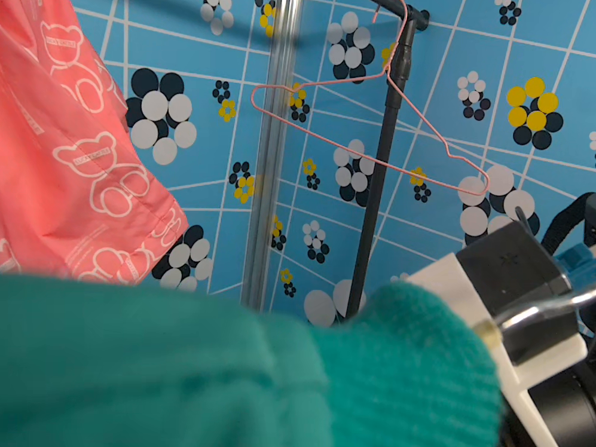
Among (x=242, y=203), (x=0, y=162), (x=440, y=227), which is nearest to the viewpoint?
(x=0, y=162)

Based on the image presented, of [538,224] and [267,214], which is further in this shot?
[267,214]

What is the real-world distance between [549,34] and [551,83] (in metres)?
0.065

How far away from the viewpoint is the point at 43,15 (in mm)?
270

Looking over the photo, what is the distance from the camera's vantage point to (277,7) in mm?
775

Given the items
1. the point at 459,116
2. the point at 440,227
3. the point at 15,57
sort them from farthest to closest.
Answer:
the point at 440,227, the point at 459,116, the point at 15,57

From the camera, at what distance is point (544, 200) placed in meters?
0.556

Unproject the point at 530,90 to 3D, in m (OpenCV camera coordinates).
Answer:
(0.350, -0.188, 0.542)

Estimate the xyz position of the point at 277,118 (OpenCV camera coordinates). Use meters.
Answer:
(-0.033, -0.200, 0.816)

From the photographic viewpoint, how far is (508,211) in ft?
1.947

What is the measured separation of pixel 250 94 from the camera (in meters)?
0.793

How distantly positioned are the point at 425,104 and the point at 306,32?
29.0 cm

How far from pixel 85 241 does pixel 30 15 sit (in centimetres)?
12.9

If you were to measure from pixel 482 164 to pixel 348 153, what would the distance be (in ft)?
0.837

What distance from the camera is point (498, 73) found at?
22.30 inches

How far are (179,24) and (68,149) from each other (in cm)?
46.2

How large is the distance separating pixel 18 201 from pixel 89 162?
0.043 meters

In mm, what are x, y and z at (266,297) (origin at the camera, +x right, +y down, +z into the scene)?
(-62, 158, 972)

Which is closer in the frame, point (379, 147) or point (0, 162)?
point (0, 162)

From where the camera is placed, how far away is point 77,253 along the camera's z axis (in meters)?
0.296

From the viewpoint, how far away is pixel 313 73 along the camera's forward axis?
0.787 metres

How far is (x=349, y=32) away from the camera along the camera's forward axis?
0.722 meters

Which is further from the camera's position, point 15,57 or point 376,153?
point 376,153
